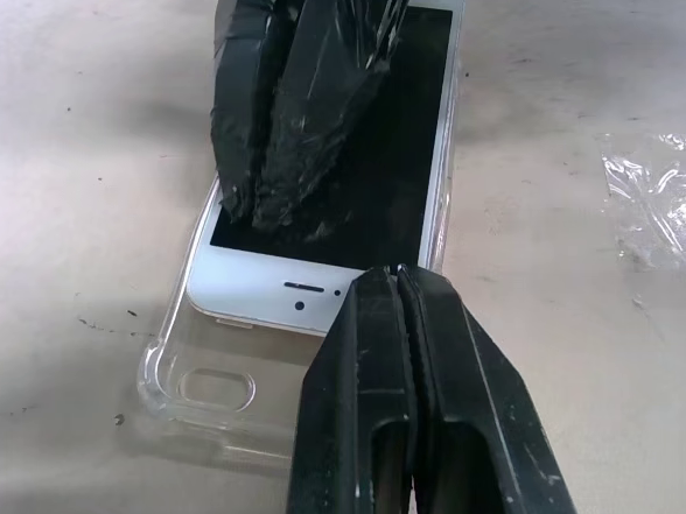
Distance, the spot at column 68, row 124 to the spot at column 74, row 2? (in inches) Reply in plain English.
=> Measured point to point, the spot at column 68, row 124 and the spot at column 74, row 2 are 2.4 in apart.
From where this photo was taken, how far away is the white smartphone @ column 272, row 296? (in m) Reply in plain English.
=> From the viewpoint of this photo, the white smartphone @ column 272, row 296 is 0.100 m away.
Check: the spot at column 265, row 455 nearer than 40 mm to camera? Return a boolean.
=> false
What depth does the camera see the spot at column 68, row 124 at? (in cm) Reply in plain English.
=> Along the camera's viewing axis, the spot at column 68, row 124 is 13.4 cm out.
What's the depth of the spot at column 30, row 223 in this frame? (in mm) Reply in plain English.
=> From the lens, the spot at column 30, row 223 is about 118 mm away.
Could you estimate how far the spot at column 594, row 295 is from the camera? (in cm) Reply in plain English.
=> The spot at column 594, row 295 sits 10.3 cm from the camera.
